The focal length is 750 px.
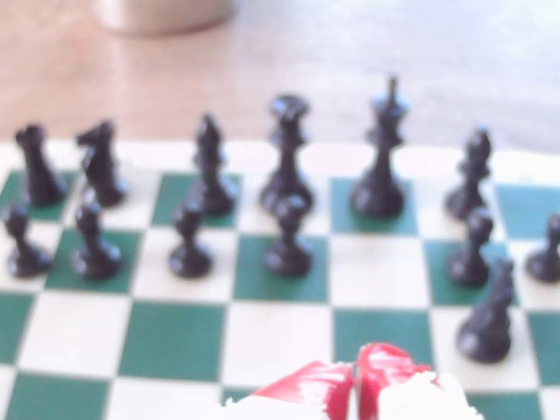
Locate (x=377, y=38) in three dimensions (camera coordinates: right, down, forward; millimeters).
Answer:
(58, -103, 431)

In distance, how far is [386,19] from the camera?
1.484 feet

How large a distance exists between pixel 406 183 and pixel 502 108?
0.092 meters

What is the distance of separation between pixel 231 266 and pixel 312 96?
0.127m

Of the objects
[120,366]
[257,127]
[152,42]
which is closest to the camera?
[120,366]

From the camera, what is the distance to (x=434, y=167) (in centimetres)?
33.8

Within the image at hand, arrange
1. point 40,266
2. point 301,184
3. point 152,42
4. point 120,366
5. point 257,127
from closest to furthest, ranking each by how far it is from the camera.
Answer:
1. point 120,366
2. point 40,266
3. point 301,184
4. point 257,127
5. point 152,42

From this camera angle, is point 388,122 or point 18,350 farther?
point 388,122

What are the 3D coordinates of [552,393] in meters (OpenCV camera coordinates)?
(0.097, 0.065, 0.242)

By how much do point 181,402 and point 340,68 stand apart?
22.8 cm

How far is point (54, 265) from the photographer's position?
0.286 m

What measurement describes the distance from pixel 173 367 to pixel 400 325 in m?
0.083

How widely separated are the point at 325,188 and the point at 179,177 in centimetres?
6.4

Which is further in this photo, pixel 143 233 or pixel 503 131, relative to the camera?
pixel 503 131

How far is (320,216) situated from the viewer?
0.311m

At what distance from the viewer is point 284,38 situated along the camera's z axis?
1.407ft

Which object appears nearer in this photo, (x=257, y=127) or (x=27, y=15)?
(x=257, y=127)

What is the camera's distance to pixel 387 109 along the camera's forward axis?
0.930 ft

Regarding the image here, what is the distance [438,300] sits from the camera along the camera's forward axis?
10.89 inches

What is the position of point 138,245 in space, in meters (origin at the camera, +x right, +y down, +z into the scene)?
(-0.057, 0.014, 0.295)

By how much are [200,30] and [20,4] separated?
14.4cm

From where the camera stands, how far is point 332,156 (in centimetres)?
34.2

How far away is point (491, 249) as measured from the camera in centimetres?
29.8
